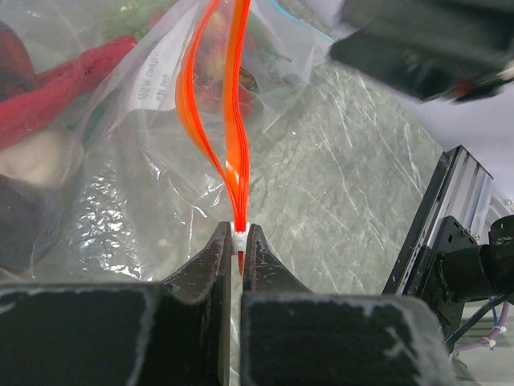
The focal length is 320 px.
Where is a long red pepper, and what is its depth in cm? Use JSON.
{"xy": [26, 114], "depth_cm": 26.7}
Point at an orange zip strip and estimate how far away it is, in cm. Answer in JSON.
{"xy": [236, 178], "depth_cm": 15.2}
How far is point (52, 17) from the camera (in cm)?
32.1
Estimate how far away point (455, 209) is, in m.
0.511
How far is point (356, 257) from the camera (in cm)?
37.8
